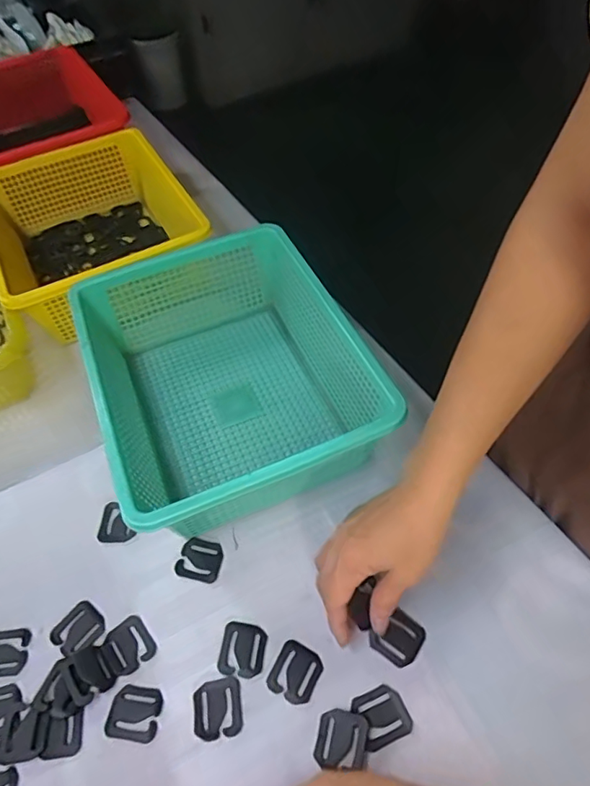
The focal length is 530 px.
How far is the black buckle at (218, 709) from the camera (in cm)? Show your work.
Edge pixels: (217, 679), (217, 739)
Physical span ≈ 4.5 cm
Apparent span = 739 - 679 = 60 px
Distance from the camera = focal length * physical span / apparent span = 530 * 4.5 / 60 = 39.8 cm
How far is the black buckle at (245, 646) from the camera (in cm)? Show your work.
Edge pixels: (247, 623), (238, 676)
Physical span ≈ 4.3 cm
Apparent span = sqrt((247 - 238)^2 + (676 - 623)^2) = 54 px
Distance from the camera = focal length * physical span / apparent span = 530 * 4.3 / 54 = 42.2 cm
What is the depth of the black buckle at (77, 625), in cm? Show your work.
Edge pixels: (99, 611), (60, 651)
Physical span ≈ 4.6 cm
Apparent span = sqrt((99 - 60)^2 + (651 - 611)^2) = 56 px
Distance from the camera = focal length * physical span / apparent span = 530 * 4.6 / 56 = 43.5 cm
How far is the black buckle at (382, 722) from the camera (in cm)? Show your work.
Edge pixels: (367, 691), (393, 742)
Physical span ≈ 4.2 cm
Apparent span = sqrt((393 - 367)^2 + (742 - 691)^2) = 57 px
Distance from the camera = focal length * physical span / apparent span = 530 * 4.2 / 57 = 39.1 cm
